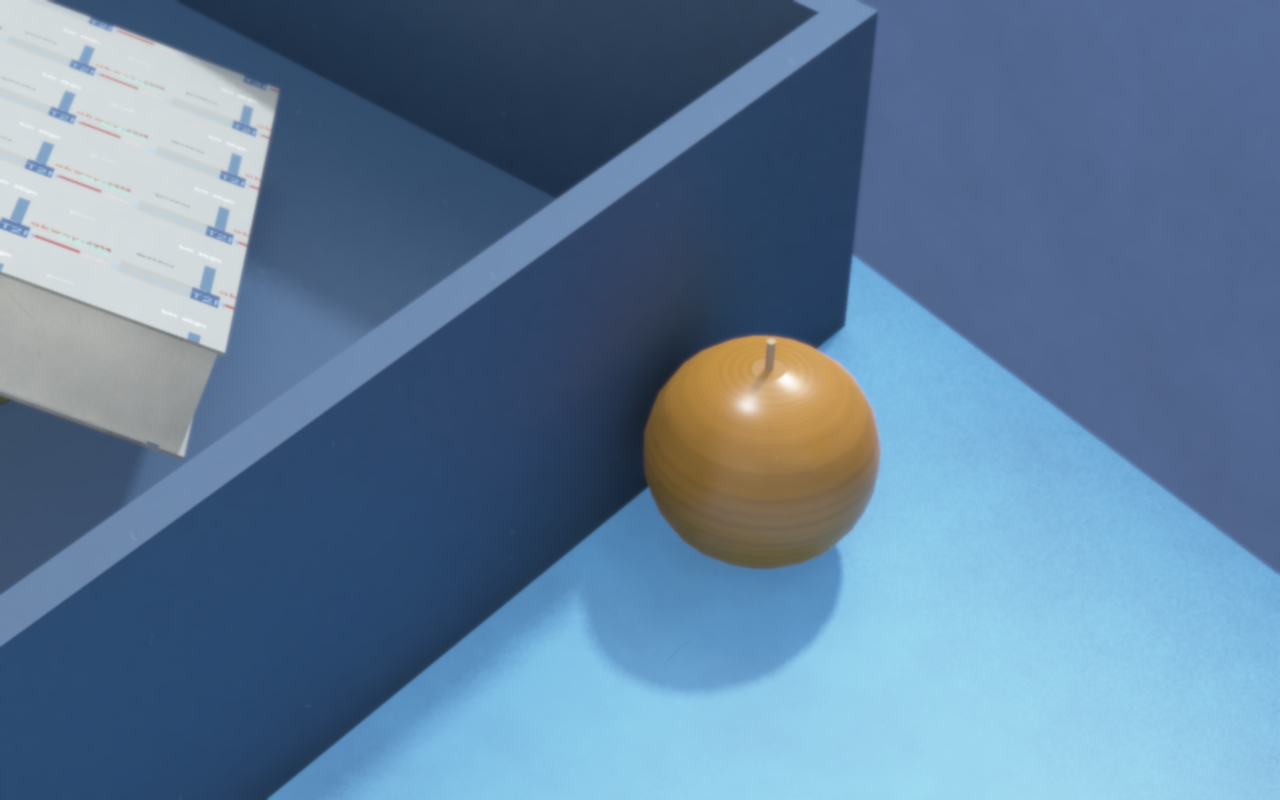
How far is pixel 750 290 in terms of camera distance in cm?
96.1

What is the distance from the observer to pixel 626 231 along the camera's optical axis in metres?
0.884

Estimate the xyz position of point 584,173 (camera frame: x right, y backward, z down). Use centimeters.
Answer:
(-1.8, -104.9, -7.4)

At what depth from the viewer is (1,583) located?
91.7cm

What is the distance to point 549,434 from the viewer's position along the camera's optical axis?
2.952ft

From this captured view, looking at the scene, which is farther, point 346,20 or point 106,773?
point 346,20

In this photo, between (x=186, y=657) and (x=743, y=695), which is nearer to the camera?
(x=186, y=657)

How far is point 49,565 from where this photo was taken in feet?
2.480

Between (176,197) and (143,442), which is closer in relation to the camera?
(143,442)

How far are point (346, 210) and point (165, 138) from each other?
0.340 feet

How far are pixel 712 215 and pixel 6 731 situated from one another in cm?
27.2

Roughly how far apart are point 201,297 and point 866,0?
0.787 metres

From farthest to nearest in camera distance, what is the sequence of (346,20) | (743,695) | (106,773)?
(346,20) → (743,695) → (106,773)

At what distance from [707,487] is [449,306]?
0.352ft

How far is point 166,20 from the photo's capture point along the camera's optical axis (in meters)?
1.135

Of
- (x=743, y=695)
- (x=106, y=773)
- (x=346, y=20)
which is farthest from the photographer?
(x=346, y=20)

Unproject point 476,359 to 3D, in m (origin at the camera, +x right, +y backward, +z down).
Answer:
(-0.043, -0.850, -0.011)

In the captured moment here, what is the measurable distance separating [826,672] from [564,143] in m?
0.227

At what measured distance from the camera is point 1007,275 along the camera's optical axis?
5.205 feet

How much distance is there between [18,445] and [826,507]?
0.806ft

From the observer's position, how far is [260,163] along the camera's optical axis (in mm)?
979

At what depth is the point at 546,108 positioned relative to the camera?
41.15 inches

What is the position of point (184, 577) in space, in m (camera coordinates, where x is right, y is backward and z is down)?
(-0.111, -0.784, 0.043)
